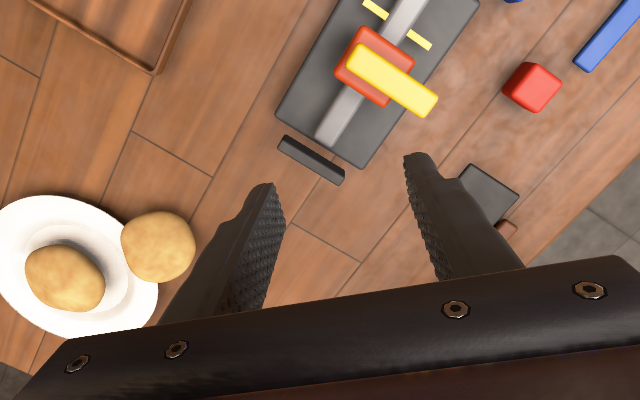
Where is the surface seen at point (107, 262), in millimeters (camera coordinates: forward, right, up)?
(638, -343, -101)

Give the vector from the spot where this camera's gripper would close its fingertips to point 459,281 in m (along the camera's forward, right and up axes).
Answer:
(-0.113, 0.015, -0.019)

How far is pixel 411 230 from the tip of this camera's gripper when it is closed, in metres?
0.425

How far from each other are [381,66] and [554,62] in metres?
0.250

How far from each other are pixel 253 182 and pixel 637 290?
0.534 metres

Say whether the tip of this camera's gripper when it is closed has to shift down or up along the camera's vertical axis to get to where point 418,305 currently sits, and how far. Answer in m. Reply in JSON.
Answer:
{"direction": "down", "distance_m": 0.022}

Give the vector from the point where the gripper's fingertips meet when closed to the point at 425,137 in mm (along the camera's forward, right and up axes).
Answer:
(346, 132, 80)

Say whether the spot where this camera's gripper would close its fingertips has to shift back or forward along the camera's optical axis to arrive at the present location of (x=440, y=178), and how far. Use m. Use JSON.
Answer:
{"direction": "back", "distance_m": 0.043}

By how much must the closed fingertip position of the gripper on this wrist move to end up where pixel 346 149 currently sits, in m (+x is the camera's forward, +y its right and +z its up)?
(0.332, 0.024, 0.062)

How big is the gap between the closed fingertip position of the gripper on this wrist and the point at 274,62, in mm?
369

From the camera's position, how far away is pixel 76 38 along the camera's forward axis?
19.96 inches

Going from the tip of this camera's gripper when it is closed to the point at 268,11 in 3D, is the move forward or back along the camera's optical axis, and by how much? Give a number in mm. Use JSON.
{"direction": "forward", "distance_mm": 296}

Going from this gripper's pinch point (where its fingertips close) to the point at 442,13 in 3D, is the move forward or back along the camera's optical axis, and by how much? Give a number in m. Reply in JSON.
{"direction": "forward", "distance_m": 0.262}

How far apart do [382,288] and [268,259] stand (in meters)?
0.508

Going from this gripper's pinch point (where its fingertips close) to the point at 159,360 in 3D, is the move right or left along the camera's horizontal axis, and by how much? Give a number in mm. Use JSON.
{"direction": "left", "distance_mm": 39}

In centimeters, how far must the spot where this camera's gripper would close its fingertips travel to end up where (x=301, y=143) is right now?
31.7

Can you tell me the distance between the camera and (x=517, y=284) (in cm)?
6.8

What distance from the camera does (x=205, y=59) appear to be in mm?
508

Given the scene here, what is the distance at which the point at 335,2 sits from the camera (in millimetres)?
473

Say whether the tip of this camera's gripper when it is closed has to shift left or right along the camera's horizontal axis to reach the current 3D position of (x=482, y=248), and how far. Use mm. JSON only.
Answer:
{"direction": "right", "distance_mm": 30}
